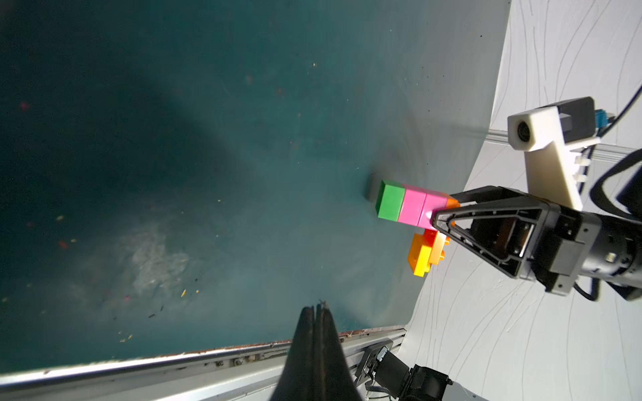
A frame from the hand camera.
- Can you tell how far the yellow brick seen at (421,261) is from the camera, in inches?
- Somewhere near 9.0 inches.
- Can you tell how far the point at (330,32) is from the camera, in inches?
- Somewhere near 5.4 inches.
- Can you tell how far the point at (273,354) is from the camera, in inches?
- Somewhere near 8.4 inches.
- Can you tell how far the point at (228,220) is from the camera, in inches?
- Somewhere near 4.9 inches.
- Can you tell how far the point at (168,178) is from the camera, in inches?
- Somewhere near 3.8 inches.
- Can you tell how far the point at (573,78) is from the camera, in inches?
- Somewhere near 22.4 inches.
